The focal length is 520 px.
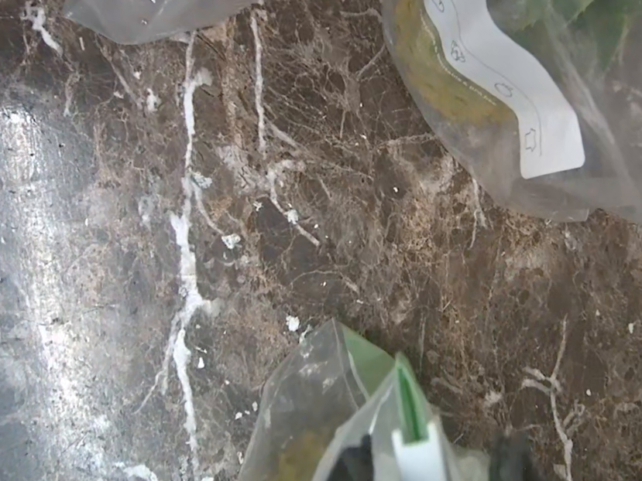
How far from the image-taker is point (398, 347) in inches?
14.14

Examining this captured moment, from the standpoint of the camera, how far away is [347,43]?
345 millimetres

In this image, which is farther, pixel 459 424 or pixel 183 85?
pixel 459 424

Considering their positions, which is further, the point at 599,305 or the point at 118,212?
the point at 599,305

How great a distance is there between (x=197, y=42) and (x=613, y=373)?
0.367m

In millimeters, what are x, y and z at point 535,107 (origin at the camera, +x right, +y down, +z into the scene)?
(87, -50, 195)

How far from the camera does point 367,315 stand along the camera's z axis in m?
0.356

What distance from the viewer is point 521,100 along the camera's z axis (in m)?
0.203

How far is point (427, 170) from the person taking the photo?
353mm

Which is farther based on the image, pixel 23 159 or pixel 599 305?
pixel 599 305

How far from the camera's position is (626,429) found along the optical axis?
0.374 metres

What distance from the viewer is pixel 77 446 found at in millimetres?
351

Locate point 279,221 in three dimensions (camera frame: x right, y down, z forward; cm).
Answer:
(-2.3, -1.3, 34.9)

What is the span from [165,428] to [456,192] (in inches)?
8.98

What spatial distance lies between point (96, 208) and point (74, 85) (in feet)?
0.227

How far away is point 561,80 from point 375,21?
0.207 meters

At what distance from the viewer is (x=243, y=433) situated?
1.169 feet

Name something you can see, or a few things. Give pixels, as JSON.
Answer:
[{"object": "white slider", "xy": [422, 470]}]
